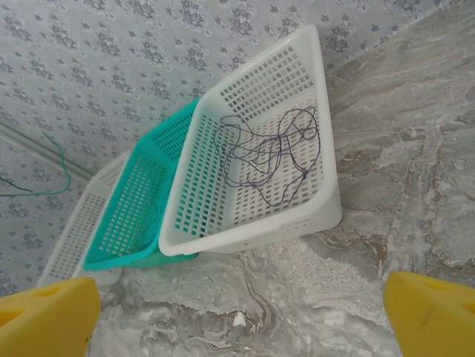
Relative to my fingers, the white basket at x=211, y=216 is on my left.
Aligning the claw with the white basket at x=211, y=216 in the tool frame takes 4.3 centimetres left and 18.3 centimetres down.
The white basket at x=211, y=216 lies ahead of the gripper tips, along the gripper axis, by 33.0 centimetres.
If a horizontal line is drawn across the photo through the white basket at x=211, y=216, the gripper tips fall below it.
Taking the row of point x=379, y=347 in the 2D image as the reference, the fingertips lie above it.
